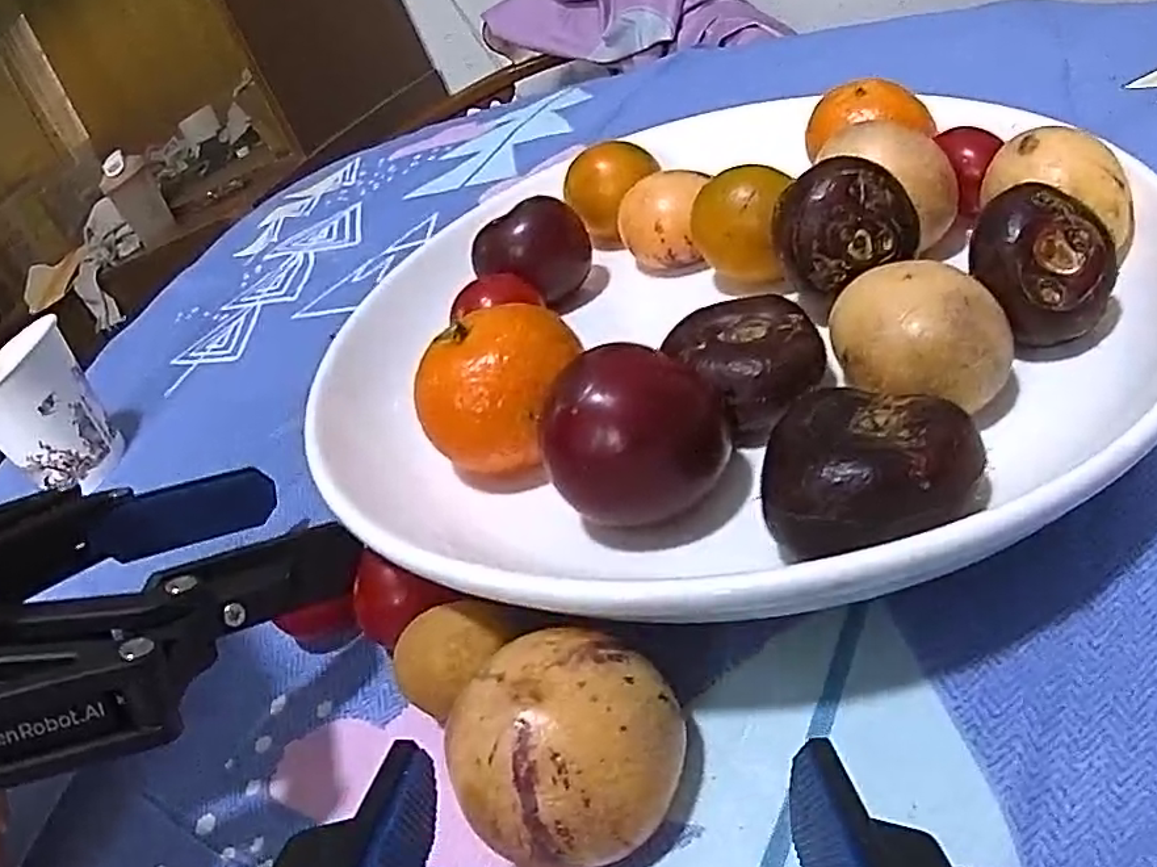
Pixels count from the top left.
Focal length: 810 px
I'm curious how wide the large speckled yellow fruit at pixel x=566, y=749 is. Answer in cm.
Maybe 4.1 cm.

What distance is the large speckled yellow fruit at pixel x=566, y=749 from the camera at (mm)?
It's about 128 mm away.

